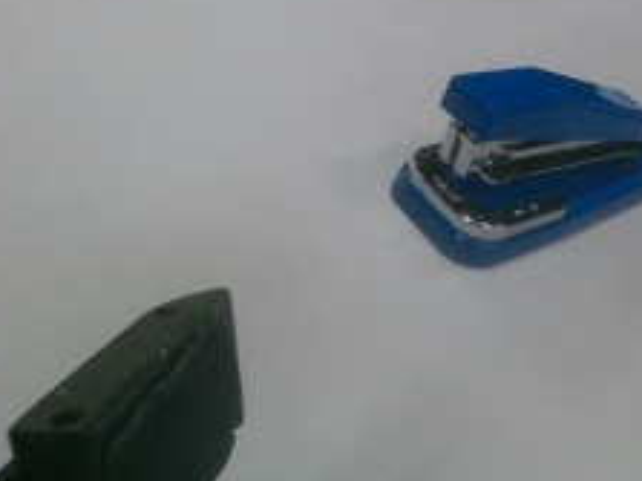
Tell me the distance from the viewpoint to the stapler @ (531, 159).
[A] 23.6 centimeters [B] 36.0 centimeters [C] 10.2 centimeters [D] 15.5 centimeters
A
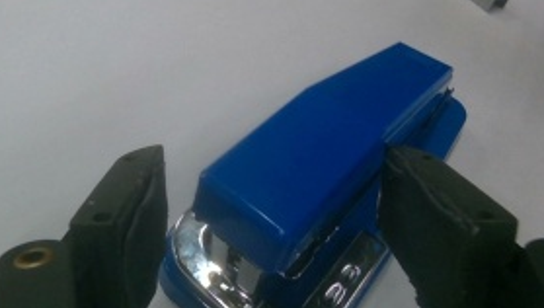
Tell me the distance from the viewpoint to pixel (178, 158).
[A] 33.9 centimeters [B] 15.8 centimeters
B
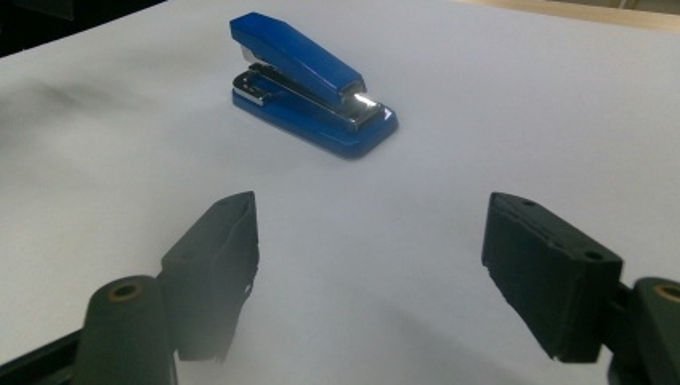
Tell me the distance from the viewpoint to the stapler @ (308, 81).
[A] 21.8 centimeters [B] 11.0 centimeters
A
